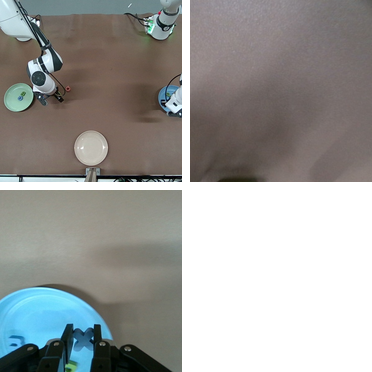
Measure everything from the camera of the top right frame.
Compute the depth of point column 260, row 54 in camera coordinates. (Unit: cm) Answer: roughly 14.2 cm
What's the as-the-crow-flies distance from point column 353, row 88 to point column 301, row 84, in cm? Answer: roughly 3.3 cm
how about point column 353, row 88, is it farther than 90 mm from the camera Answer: yes
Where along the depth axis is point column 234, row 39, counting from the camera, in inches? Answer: roughly 5.4 in
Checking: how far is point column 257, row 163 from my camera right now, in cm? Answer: roughly 15.0 cm
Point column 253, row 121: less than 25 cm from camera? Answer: yes
